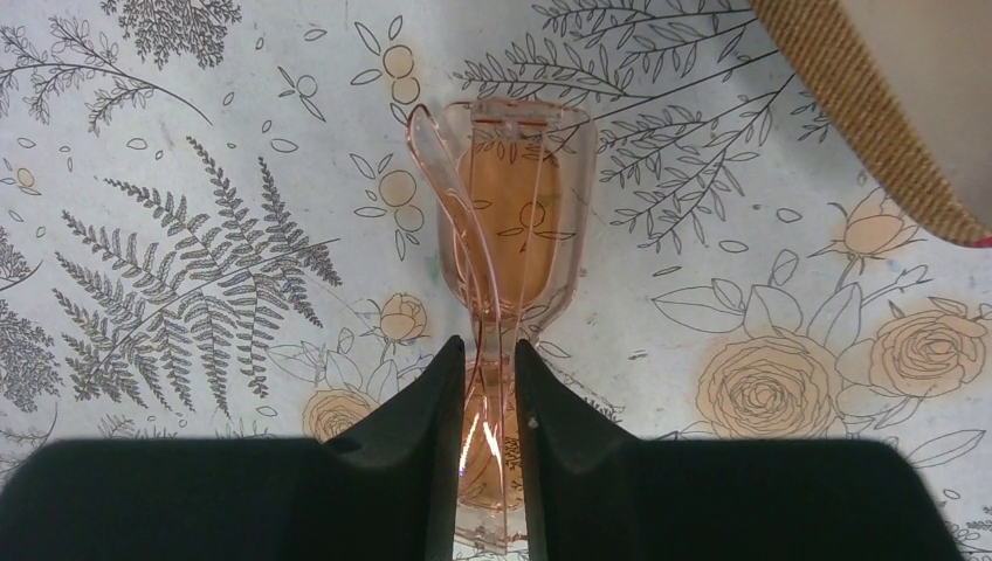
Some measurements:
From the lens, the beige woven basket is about 7.9 cm away.
